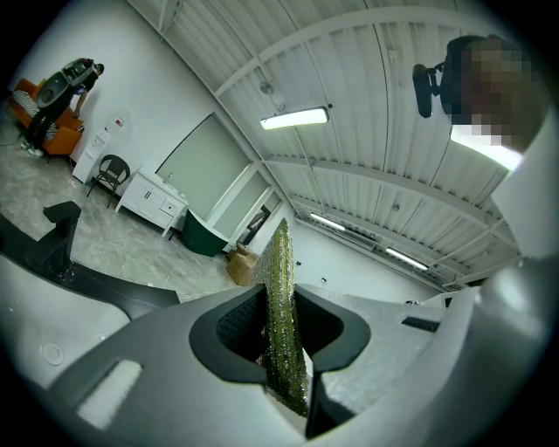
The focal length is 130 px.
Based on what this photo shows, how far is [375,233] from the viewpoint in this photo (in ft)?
9.394

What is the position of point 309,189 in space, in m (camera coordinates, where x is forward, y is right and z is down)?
(3.677, 0.923, -0.887)

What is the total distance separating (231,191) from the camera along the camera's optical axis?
326.6 centimetres

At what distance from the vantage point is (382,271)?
3539 mm

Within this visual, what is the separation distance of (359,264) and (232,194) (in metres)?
4.636

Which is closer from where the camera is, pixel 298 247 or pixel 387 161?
pixel 387 161

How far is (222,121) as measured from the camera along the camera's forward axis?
2445mm

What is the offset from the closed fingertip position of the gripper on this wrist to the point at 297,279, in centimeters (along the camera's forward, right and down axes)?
(463.7, 75.0, 221.2)

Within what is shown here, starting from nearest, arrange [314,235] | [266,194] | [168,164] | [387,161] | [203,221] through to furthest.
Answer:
[387,161] → [168,164] → [203,221] → [266,194] → [314,235]

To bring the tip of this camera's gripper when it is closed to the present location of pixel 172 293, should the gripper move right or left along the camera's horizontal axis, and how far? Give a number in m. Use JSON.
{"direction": "left", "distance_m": 0.413}

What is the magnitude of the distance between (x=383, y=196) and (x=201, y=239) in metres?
3.655

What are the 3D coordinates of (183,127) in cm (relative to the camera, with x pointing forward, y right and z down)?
(197.0, -187.0, -187.6)

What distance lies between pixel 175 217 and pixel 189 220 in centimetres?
29.3

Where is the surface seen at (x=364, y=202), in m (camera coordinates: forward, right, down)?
(2.580, 1.915, -0.389)

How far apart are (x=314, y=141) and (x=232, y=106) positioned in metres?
1.903

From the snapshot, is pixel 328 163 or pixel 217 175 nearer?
pixel 328 163

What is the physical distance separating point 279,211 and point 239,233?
1743 millimetres

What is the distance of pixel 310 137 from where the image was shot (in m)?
2.068

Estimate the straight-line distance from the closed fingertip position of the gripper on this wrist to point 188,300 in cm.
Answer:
177.7

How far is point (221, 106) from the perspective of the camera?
2249 millimetres

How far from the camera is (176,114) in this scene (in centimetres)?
175.4

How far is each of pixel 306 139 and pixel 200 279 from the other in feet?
9.883

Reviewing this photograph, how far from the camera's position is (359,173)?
1873mm

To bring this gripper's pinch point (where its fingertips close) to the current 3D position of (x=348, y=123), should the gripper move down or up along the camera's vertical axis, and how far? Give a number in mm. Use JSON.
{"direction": "up", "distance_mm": 1387}

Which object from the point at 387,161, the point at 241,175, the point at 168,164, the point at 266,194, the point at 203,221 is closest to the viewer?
the point at 387,161

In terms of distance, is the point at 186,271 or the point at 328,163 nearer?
the point at 186,271

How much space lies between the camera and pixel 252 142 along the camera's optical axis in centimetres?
290.3
